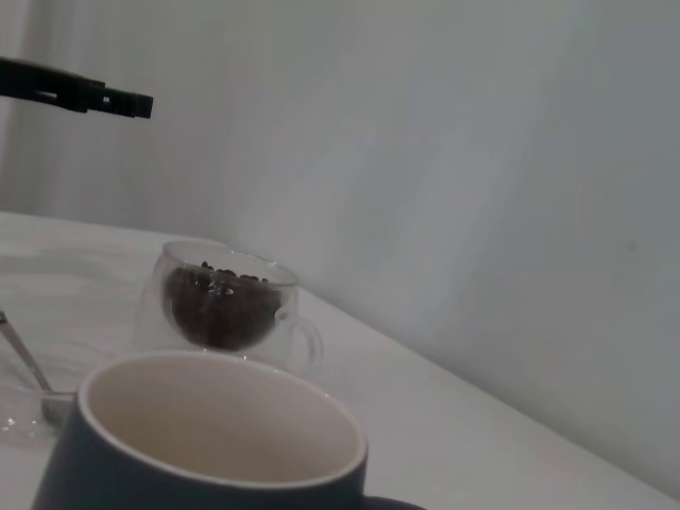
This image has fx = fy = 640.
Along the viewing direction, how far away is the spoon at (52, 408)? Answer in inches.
13.4 inches
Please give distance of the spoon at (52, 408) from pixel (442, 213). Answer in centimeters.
37.4 centimeters
